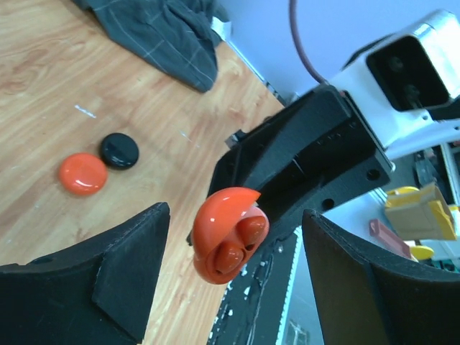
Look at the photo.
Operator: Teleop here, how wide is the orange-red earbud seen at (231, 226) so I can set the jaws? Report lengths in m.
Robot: That'd be about 0.050 metres.
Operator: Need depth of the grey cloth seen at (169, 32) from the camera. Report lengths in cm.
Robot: Close to 46.5 centimetres.
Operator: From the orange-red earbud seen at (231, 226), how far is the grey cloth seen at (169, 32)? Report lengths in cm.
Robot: It's about 43.7 centimetres.
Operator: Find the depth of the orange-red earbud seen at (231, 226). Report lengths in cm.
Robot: Depth: 13.2 centimetres.
